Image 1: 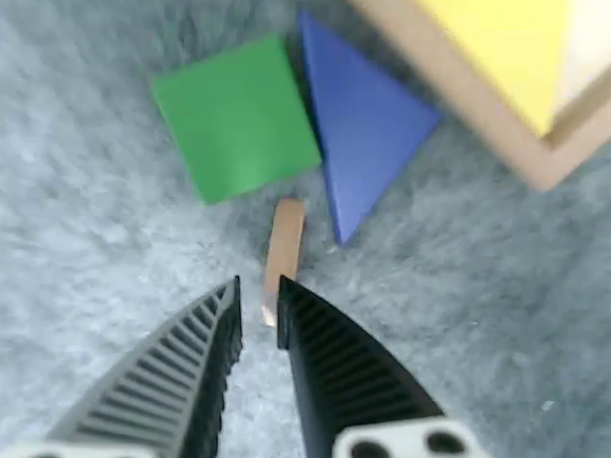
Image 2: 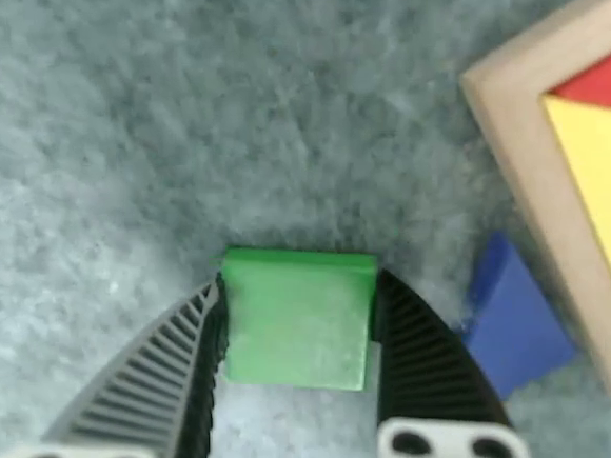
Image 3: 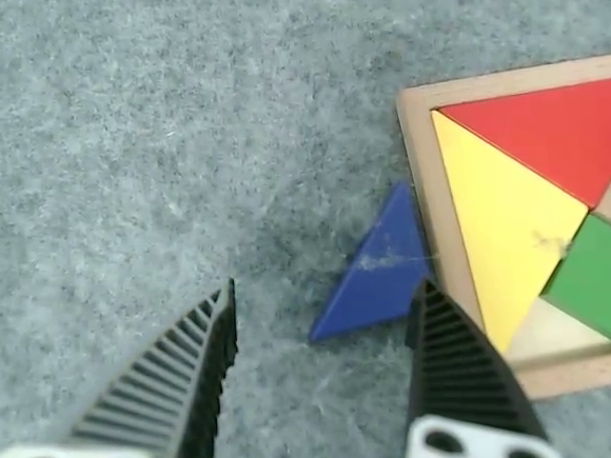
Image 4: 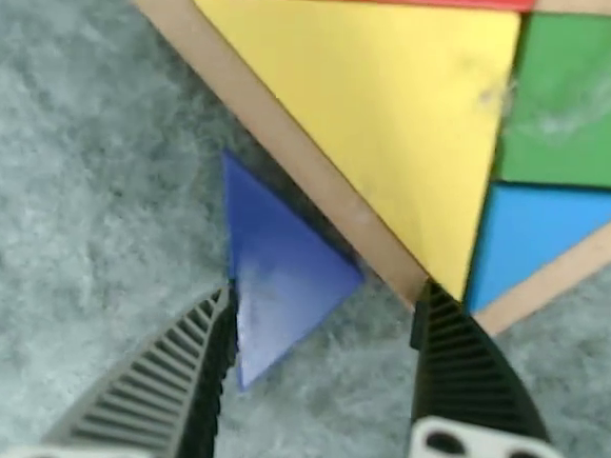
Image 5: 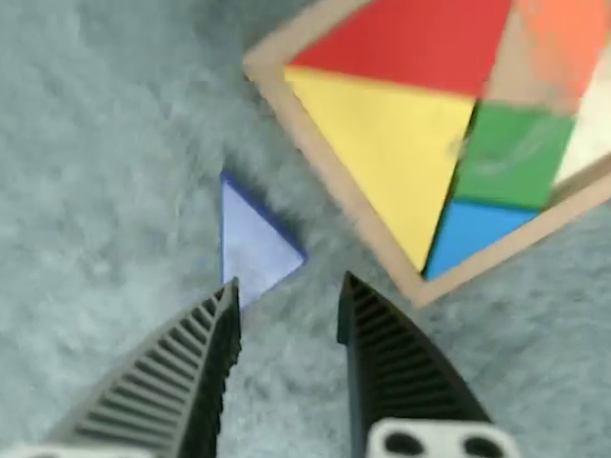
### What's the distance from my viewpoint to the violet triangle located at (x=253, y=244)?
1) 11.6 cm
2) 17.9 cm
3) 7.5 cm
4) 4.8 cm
2

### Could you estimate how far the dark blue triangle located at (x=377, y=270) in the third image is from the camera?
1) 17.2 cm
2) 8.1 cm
1

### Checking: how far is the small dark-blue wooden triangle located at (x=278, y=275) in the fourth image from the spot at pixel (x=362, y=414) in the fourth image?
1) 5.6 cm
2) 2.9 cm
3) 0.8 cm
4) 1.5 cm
1

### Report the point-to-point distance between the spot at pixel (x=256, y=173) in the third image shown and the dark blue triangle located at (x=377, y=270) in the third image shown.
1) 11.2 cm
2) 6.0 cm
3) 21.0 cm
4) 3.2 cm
2

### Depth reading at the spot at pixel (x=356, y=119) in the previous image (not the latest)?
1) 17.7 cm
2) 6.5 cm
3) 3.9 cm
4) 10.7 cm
4

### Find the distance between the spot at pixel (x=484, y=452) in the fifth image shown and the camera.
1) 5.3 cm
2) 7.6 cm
2

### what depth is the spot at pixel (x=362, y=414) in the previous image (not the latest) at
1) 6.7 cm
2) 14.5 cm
2

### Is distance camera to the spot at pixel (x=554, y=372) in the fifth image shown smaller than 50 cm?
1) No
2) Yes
2

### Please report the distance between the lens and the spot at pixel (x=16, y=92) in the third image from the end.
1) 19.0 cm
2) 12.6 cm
1

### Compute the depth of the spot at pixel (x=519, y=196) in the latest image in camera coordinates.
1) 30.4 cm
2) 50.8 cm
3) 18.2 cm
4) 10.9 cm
3

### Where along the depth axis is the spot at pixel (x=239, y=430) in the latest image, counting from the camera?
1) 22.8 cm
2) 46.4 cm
1

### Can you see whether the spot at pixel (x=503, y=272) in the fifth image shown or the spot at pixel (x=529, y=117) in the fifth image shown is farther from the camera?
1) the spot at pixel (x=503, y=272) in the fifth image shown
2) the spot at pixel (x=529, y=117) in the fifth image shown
1

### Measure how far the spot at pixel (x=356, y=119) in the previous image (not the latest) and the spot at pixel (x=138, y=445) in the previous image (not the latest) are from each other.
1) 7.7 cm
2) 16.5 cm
1

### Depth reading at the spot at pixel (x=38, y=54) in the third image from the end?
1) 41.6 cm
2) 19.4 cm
2

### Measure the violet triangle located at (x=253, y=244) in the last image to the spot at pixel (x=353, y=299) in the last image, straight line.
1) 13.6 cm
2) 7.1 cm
2

